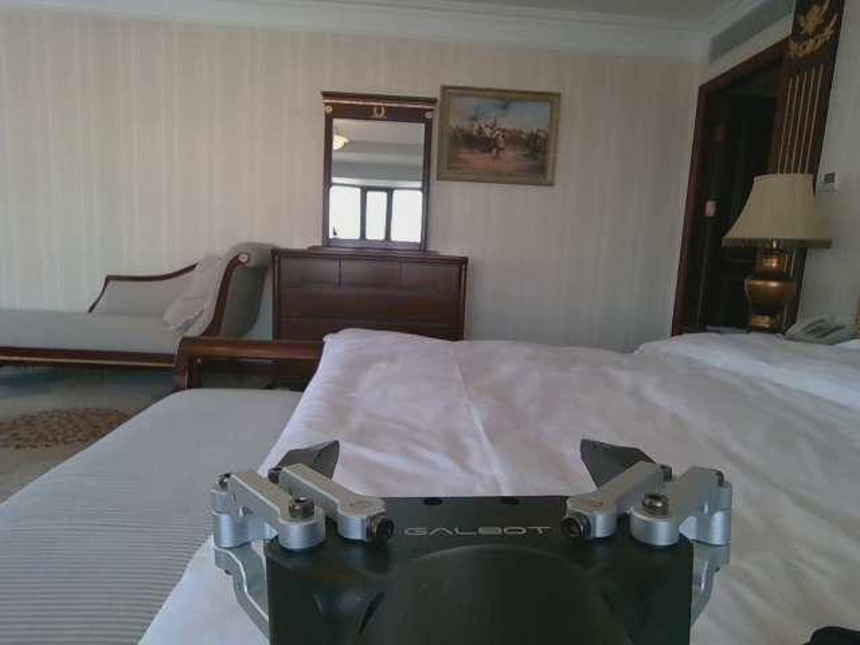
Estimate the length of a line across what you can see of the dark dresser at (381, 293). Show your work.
Real size ≈ 112.5 cm
Edge pixels: (273, 293), (465, 293)
Size in the image = 465 - 273 = 192 px
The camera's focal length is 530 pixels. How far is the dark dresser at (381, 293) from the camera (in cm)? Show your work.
Depth = focal length · real size / size in the image = 530 · 112.5 / 192 = 310.5 cm
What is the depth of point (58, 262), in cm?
342.6
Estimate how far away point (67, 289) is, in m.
3.451
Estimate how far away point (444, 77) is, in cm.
343.3
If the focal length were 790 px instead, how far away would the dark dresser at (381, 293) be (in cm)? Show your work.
Depth = focal length · real size / size in the image = 790 · 112.5 / 192 = 462.9 cm
